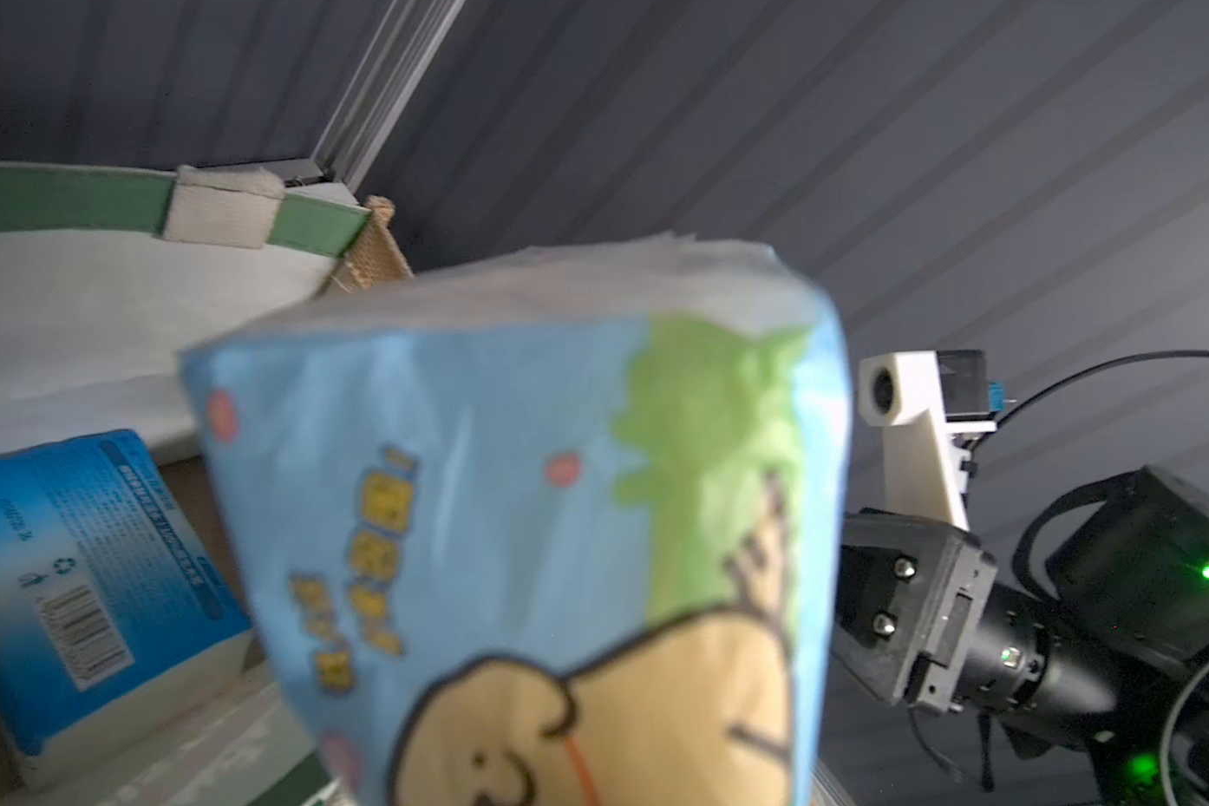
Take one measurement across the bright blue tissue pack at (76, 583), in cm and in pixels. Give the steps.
True size: about 13.9 cm
Edges: (11, 454), (151, 730)
Size in the image = sqrt((151 - 11)^2 + (730 - 454)^2) = 309 px
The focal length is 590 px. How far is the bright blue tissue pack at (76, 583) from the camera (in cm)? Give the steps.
Distance = focal length * true size / size in the image = 590 * 13.9 / 309 = 26.5 cm
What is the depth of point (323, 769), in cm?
9.7
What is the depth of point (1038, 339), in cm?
46.7
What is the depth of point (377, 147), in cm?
62.9
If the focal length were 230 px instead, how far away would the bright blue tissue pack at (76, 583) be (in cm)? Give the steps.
Distance = focal length * true size / size in the image = 230 * 13.9 / 309 = 10.3 cm
